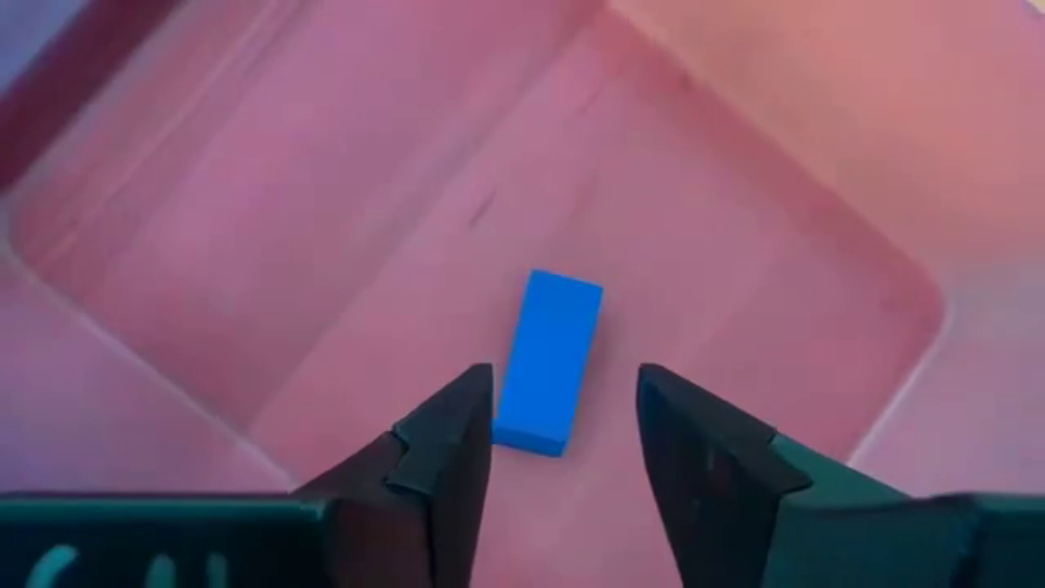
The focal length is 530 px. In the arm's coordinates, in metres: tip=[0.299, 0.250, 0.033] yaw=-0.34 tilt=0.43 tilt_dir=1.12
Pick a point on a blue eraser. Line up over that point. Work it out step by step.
Blue eraser: pixel (564, 299)
Going straight down, the gripper lands at: (558, 378)
Offset right in the picture: about 0.002 m
Offset up in the picture: about 0.022 m
Picture right, in the arm's axes = (cos(yaw), sin(yaw)) = (cos(-0.34), sin(-0.34)) = (0.943, -0.333)
Picture up, in the arm's axes = (-sin(yaw), cos(yaw)) = (0.333, 0.943)
Move = offset right * picture right + offset up * picture up = 0.002 * (0.943, -0.333) + 0.022 * (0.333, 0.943) = (0.009, 0.020) m
Target = tip + move = (0.299, 0.250) + (0.009, 0.020) = (0.308, 0.270) m
Distance to move = sqrt(0.009^2 + 0.020^2) = 0.022 m
Already lined up (within 0.02 m)? 0.022 >= 0.02, so no
